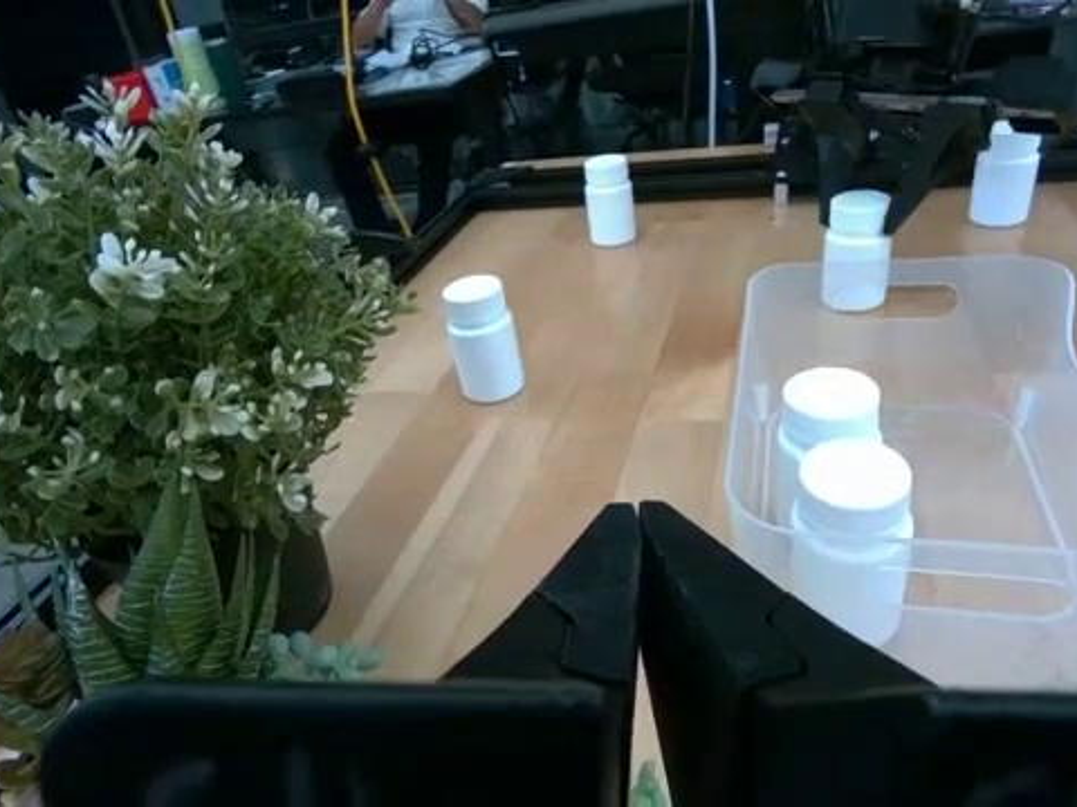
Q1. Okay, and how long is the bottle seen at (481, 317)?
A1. ~0.079 metres

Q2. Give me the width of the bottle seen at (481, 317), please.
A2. ~0.041 metres

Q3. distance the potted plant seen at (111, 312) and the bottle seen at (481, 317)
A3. ~0.236 metres

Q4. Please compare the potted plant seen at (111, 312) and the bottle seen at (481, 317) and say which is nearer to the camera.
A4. The potted plant

